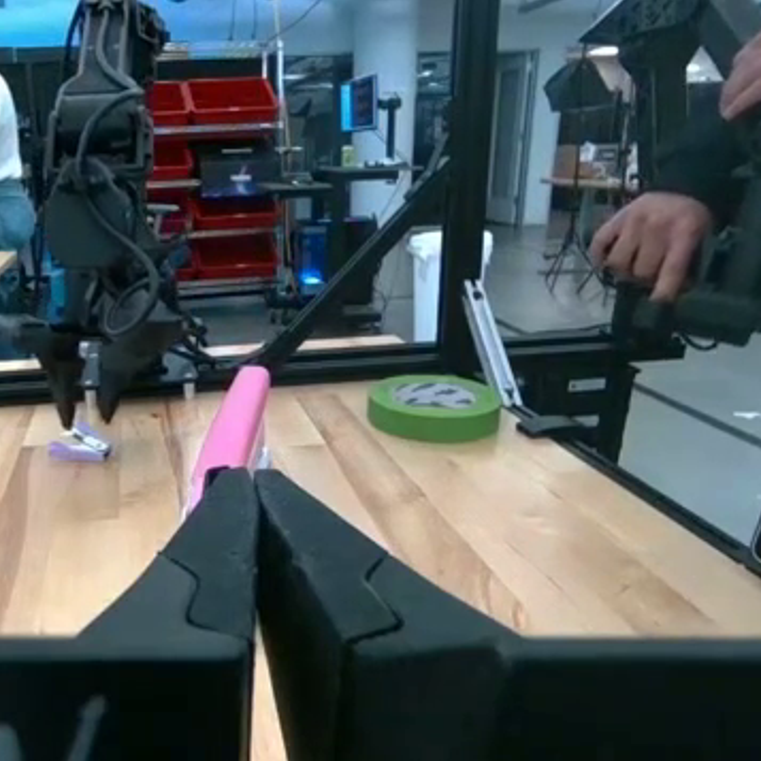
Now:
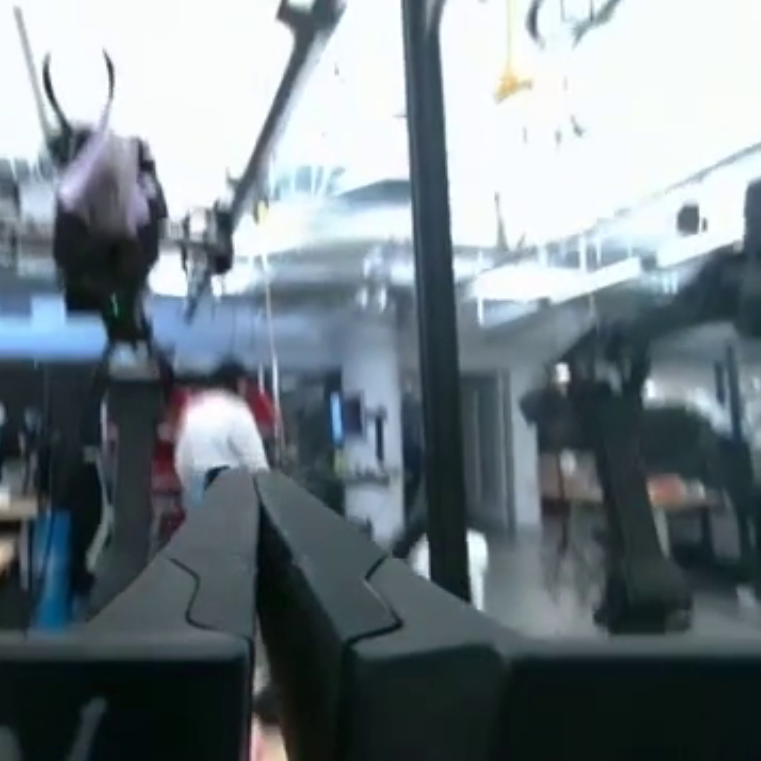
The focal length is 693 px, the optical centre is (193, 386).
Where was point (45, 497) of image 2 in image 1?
[42, 205]
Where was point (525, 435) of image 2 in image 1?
[546, 124]
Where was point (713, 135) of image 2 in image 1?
out of view
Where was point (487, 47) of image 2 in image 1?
out of view
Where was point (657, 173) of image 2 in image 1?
out of view
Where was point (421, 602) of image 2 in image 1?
on the gripper
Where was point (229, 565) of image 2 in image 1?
on the gripper
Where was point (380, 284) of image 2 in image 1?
out of view
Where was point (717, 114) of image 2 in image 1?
out of view
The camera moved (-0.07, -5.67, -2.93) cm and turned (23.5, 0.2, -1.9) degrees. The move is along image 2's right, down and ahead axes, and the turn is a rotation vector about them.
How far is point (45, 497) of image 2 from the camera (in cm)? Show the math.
In image 1: (42, 205)
Lens distortion: small
With the camera's turn undone = (42, 205) rotated by (-23.5, -0.2, 1.9) degrees = (44, 489)
Shift in y = 489 − 497 = -8 px, too small to triangulate
Depth by eye ≈ 489.8 cm
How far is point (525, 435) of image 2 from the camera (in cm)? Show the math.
In image 1: (546, 124)
Lens distortion: small
With the camera's turn undone = (546, 124) rotated by (-23.5, -0.2, 1.9) degrees = (525, 431)
Shift in y = 431 − 435 = -4 px, too small to triangulate
Depth by eye ≈ 511.4 cm
